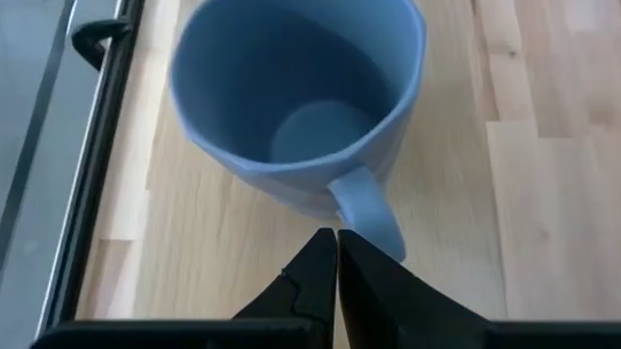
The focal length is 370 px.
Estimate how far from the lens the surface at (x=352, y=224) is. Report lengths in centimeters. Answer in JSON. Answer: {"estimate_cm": 11.2}
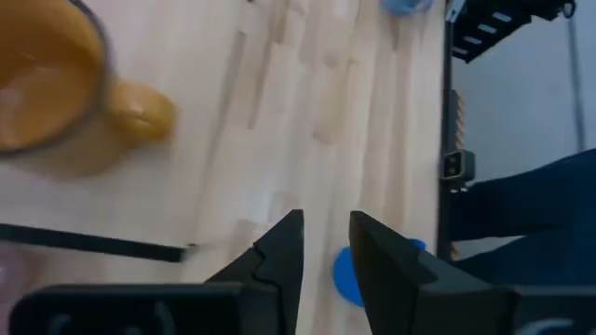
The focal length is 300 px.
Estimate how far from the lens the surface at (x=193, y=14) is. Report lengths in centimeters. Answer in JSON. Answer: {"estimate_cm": 29.7}
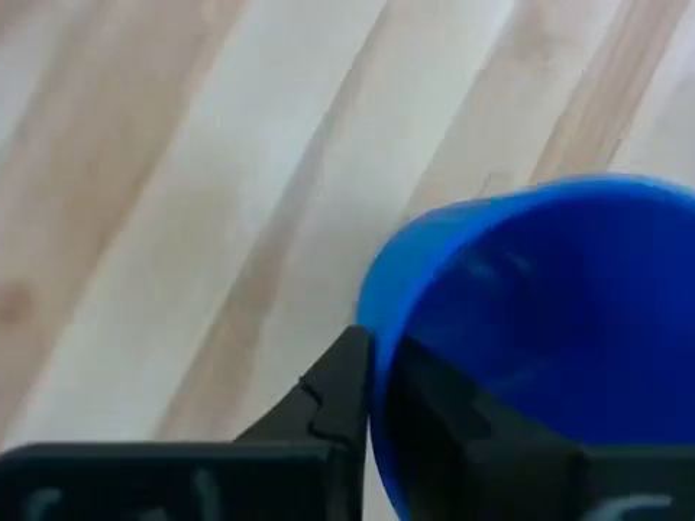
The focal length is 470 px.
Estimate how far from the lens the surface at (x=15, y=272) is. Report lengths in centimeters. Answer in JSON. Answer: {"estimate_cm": 15.7}
